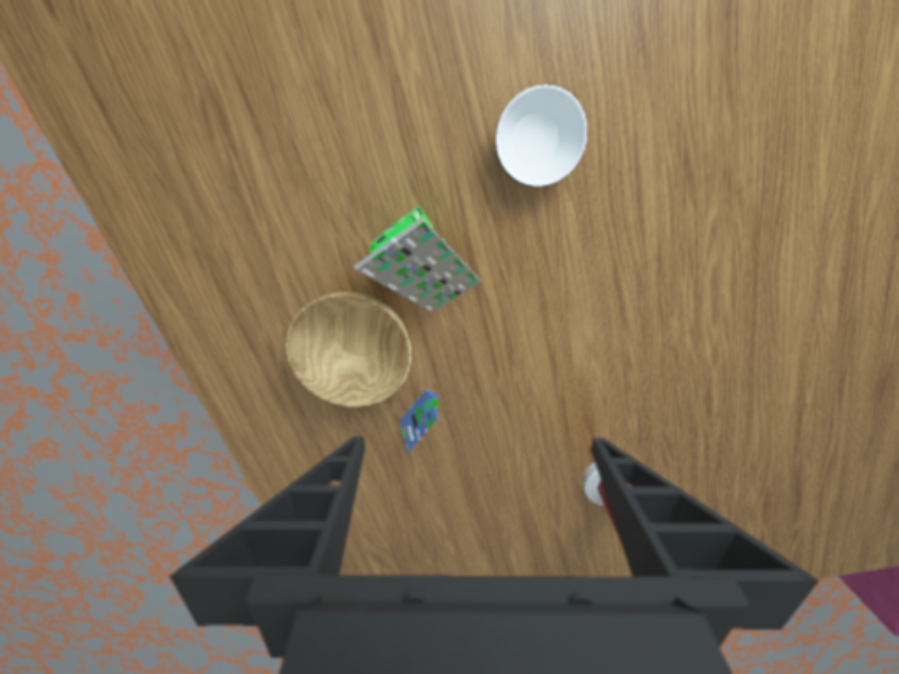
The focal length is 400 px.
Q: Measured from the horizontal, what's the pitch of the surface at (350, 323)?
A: About 0°.
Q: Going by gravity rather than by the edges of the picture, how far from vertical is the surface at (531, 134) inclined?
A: About 90°.
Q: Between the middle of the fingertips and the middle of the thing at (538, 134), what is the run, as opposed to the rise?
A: About 15.1 cm.
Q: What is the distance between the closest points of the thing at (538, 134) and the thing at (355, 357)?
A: About 21.5 cm.
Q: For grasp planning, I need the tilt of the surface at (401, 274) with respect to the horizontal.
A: About 53°.
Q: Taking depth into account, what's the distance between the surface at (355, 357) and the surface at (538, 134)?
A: About 38.4 cm.
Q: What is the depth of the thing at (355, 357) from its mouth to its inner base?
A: About 7.2 cm.
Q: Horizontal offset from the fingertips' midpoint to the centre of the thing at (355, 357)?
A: About 19.1 cm.
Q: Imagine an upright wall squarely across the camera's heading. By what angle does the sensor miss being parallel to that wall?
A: About 67°.
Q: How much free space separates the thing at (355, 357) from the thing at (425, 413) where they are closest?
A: About 7.2 cm.
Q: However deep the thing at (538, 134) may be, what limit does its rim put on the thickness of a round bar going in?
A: About 9.8 cm.
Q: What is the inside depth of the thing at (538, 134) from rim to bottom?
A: About 3.6 cm.
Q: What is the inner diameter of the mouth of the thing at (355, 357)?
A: About 15.5 cm.
